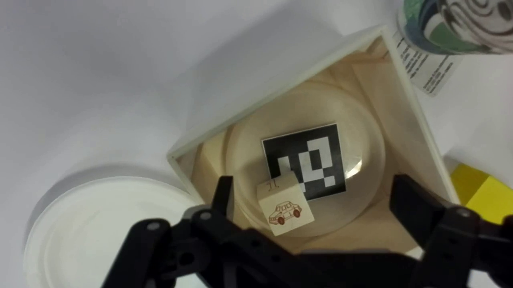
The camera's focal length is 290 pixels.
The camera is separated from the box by 18.4 cm.
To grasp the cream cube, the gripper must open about 3.1 cm.
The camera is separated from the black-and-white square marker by 21.0 cm.
